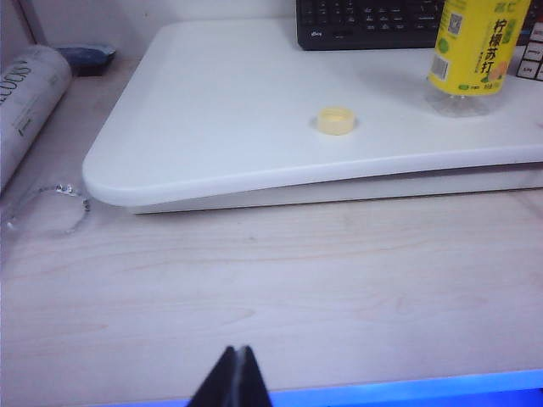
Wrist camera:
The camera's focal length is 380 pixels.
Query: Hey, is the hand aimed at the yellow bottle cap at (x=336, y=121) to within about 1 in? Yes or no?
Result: No
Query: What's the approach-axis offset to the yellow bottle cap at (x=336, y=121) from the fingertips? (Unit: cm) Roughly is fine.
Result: 27 cm
